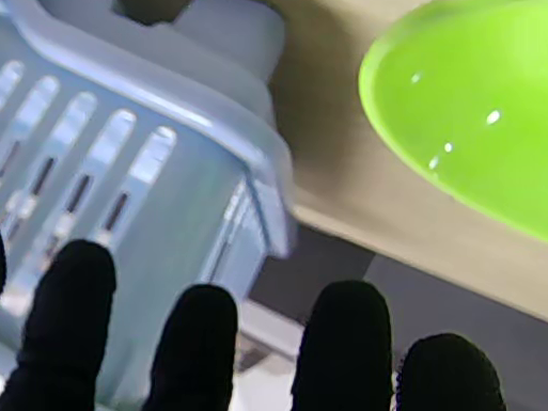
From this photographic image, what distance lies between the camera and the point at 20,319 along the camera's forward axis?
22.2 centimetres

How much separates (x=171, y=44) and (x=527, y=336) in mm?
442

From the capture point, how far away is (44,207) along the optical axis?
0.773 ft

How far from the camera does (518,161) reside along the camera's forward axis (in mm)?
232

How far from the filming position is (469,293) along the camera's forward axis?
594 millimetres

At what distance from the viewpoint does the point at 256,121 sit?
24.6 cm

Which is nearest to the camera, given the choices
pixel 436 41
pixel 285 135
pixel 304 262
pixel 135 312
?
pixel 436 41

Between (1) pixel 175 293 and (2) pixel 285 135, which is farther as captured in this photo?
(2) pixel 285 135

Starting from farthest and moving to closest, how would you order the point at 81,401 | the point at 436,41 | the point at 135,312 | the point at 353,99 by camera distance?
the point at 353,99 → the point at 135,312 → the point at 436,41 → the point at 81,401

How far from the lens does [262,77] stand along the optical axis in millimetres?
276

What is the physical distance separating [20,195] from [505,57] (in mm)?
182

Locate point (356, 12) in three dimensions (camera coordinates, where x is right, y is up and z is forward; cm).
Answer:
(2.9, 7.5, 25.7)

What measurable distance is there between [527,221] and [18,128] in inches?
8.02

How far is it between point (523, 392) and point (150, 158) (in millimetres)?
441

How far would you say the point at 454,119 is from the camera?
220mm

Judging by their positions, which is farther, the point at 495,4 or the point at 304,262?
the point at 304,262

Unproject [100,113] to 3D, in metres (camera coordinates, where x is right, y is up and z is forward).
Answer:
(-0.075, 0.041, 0.251)

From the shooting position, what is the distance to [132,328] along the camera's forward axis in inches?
8.99

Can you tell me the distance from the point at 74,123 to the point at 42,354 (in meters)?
0.15

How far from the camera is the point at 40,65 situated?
0.26 meters

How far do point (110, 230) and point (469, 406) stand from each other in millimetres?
162

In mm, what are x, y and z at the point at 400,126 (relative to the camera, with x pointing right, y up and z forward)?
(39, 25, 218)

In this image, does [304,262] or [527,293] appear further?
[304,262]
